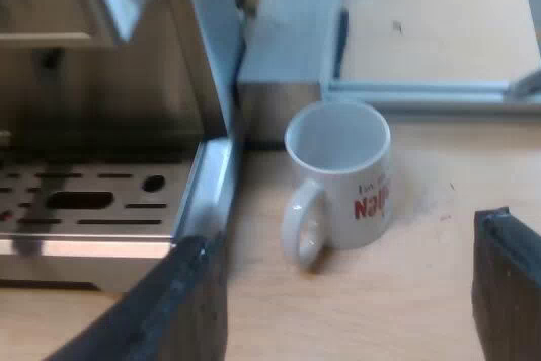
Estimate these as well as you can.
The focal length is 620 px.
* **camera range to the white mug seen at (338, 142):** 515 mm
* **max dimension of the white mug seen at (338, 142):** 117 mm
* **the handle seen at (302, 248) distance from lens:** 474 mm
